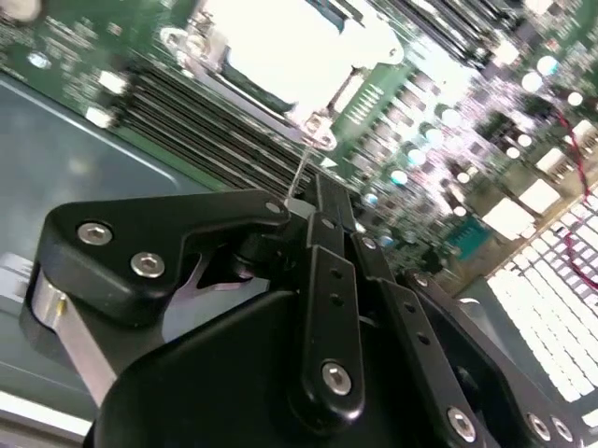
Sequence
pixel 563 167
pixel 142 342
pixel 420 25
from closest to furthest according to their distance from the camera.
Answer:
pixel 142 342, pixel 420 25, pixel 563 167

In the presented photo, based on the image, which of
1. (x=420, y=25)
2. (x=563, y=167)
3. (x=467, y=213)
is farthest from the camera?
(x=467, y=213)

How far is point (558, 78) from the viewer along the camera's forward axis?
192 mm

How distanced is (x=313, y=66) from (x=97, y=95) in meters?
0.107

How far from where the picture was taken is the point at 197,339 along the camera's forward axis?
0.225 ft

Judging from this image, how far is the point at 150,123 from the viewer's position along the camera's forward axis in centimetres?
20.3

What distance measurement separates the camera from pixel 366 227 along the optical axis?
0.239m

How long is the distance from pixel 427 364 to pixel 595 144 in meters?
0.188

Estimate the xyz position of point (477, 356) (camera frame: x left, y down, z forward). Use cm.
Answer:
(-4.8, 3.6, 9.8)

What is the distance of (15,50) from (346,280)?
208mm

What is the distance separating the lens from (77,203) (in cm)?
7.9

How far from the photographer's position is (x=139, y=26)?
18.1 centimetres

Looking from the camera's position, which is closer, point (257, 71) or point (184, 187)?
point (257, 71)

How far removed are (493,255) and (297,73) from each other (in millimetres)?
153

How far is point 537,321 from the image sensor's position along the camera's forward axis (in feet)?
0.579

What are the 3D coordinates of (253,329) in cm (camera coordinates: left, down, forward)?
(0.9, 2.2, 7.6)

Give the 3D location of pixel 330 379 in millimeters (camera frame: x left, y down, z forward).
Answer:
(-6, 28, 64)

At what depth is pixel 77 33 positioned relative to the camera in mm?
182

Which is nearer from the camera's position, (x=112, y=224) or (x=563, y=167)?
(x=112, y=224)

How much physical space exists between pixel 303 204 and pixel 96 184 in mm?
139

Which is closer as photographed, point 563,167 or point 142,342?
point 142,342

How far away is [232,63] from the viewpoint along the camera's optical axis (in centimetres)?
18.2

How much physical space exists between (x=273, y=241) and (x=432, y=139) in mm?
133
